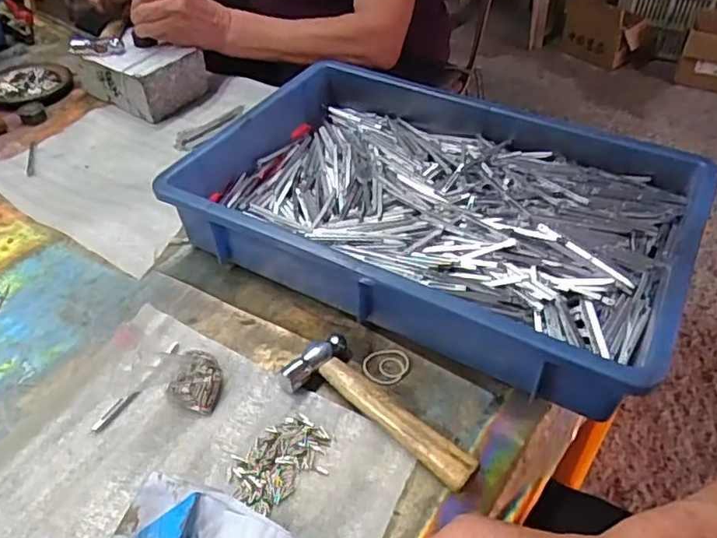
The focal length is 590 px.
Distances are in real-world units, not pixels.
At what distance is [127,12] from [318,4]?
289mm

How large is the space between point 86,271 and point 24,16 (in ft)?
1.861

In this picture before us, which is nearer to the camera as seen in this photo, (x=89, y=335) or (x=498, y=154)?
(x=89, y=335)

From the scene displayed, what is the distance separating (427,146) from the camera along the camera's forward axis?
2.039 feet

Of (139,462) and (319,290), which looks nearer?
(139,462)

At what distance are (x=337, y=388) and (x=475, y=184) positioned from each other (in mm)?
238

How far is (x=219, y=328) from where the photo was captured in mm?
501

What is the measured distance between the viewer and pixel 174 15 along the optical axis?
0.678m

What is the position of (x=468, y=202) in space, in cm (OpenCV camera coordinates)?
(10.1, -6.1, 54.6)

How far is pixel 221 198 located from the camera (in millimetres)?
582

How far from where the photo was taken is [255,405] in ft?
1.462

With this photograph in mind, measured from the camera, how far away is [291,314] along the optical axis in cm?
50.9

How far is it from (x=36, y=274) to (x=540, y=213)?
1.509 ft

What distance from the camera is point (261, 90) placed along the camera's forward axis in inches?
29.63

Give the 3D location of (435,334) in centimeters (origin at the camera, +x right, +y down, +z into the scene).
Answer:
(5.9, 5.0, 45.7)

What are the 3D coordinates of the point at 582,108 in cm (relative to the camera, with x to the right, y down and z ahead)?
(60.5, -43.4, 161.3)

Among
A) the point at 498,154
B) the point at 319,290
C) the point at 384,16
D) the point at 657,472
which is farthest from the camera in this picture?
the point at 657,472

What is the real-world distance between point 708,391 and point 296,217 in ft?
2.770

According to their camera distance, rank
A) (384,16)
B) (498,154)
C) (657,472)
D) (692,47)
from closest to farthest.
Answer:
(498,154) → (384,16) → (657,472) → (692,47)

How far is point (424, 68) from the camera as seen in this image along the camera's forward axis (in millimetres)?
952

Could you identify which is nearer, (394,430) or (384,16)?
(394,430)

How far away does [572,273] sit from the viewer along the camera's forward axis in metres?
0.476

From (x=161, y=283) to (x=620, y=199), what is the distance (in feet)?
1.379
